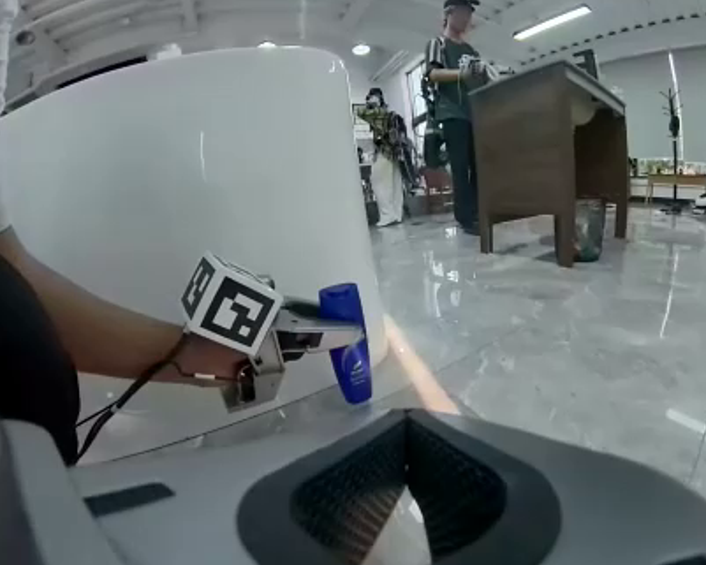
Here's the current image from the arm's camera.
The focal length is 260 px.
point (488,261) camera range (metres) = 1.03
tub wall position in the image = (173,175)
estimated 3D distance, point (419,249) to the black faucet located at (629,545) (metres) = Not in view
depth at point (275,331) (metres) = 0.27
